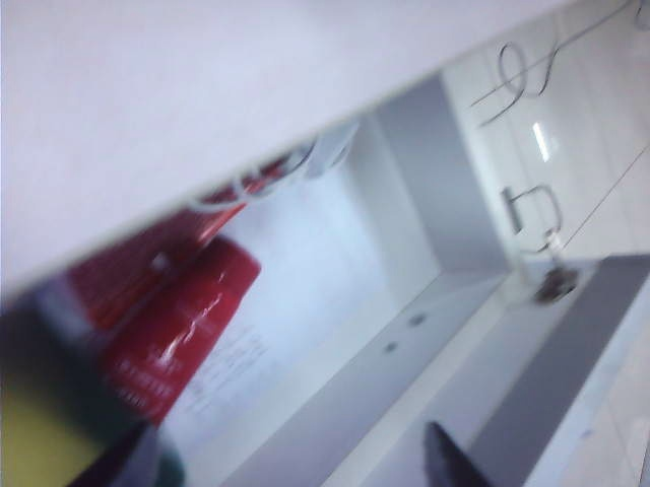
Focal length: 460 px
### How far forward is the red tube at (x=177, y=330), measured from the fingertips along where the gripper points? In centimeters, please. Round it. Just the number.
11

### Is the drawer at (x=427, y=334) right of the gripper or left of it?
right

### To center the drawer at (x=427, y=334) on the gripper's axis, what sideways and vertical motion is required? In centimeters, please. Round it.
right by 7; down by 13

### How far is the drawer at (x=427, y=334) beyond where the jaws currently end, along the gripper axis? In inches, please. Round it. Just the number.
7

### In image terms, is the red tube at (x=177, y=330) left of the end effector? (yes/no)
Yes.

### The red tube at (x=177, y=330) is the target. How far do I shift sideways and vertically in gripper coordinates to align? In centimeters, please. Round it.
left by 7; down by 7

